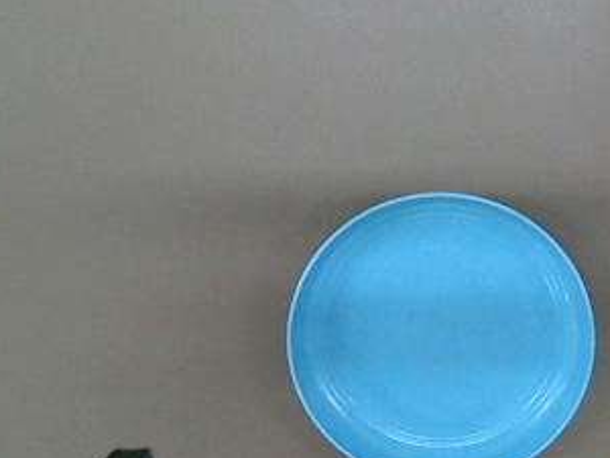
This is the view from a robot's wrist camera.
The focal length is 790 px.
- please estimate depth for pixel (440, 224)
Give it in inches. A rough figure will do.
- 20 inches
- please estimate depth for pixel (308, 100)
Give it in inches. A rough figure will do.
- 20 inches
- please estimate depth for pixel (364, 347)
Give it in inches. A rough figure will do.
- 21 inches
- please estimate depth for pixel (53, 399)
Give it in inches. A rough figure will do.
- 23 inches
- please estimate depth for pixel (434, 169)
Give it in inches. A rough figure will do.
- 20 inches
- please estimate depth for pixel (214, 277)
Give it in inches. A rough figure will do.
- 22 inches
